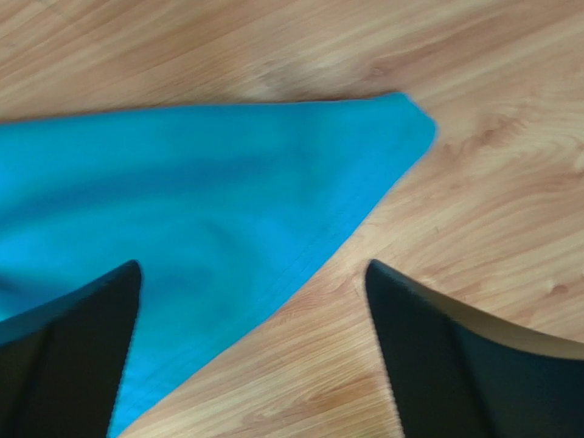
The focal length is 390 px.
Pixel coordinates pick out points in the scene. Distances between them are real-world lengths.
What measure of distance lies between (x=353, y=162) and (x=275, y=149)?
0.041 meters

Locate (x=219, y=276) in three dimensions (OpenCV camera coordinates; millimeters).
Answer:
(-42, 33, 223)

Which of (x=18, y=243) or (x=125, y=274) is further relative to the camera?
(x=18, y=243)

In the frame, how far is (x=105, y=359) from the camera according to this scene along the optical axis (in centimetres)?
10.9

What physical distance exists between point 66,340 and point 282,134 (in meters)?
0.141

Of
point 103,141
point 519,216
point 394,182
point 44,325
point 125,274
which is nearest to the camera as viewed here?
point 44,325

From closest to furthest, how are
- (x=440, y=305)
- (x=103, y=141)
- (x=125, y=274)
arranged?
(x=440, y=305) < (x=125, y=274) < (x=103, y=141)

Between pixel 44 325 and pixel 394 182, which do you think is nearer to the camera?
pixel 44 325

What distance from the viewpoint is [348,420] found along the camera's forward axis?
0.924ft

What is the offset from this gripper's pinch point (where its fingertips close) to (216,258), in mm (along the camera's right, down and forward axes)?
(-29, 6, 70)

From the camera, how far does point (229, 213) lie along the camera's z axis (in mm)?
210

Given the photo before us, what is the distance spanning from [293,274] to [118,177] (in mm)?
110

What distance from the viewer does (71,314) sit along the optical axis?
8.9 cm

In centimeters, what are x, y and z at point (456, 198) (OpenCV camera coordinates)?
(9.1, -1.2, 22.7)

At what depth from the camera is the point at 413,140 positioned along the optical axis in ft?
0.681

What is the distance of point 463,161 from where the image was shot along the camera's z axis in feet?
0.721

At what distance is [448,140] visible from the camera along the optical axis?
0.702 ft

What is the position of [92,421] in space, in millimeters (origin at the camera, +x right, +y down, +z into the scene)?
(-53, 54, 100)

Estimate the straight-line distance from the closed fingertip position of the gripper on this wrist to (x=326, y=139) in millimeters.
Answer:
83

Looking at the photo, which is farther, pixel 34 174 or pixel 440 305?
pixel 34 174

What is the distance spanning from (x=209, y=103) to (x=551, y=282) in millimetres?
235

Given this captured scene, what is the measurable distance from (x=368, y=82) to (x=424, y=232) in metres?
0.092

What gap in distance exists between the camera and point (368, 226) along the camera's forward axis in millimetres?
226

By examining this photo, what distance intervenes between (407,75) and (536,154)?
0.089 metres

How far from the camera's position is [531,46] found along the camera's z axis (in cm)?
20.2

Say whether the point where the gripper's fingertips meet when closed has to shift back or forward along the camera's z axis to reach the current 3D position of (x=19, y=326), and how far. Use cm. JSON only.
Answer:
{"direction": "back", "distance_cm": 6.9}

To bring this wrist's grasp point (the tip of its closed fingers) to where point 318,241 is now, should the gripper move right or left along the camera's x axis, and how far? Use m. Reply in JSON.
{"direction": "right", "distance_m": 0.028}
